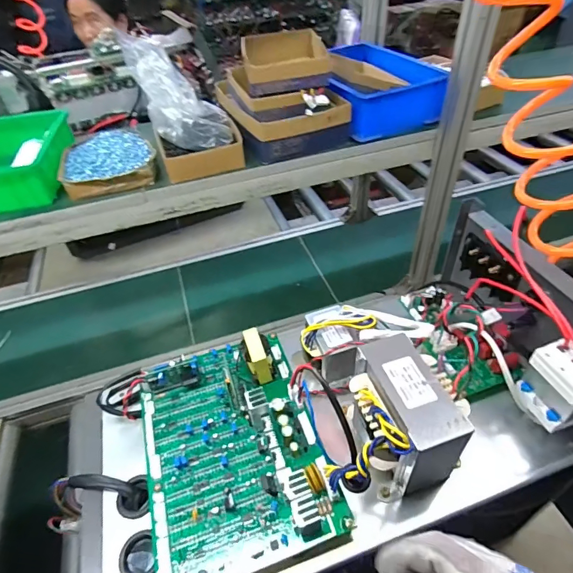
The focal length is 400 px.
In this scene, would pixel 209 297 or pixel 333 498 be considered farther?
pixel 209 297

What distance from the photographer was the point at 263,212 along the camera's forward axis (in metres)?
1.332

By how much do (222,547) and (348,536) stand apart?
0.117 m

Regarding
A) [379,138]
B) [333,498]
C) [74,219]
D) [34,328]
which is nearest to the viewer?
[333,498]

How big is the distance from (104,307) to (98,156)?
51.1 cm

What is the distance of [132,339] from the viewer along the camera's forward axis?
1.051 m

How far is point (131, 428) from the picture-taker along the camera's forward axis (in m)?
0.495

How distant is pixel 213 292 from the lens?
1094mm

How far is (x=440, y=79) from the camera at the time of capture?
2.321 feet

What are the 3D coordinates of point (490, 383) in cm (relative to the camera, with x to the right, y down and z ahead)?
(23.4, 11.1, 46.3)

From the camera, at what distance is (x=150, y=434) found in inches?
17.22

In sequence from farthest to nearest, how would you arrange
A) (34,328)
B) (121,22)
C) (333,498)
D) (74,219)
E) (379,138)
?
1. (121,22)
2. (34,328)
3. (379,138)
4. (74,219)
5. (333,498)

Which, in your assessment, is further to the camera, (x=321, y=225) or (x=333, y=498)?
(x=321, y=225)

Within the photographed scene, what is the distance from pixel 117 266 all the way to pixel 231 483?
1.023m

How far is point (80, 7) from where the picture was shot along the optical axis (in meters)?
1.331

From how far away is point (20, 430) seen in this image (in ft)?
2.871

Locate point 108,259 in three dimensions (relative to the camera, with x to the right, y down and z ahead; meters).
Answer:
(-0.553, -0.085, 1.256)

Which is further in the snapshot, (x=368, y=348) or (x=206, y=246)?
(x=206, y=246)

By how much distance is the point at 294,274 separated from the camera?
1.112m

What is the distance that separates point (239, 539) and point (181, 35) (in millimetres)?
1148

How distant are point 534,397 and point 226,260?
0.904 m

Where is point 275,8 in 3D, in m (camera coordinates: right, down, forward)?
(-0.063, -1.573, 2.283)

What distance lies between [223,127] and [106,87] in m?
0.550
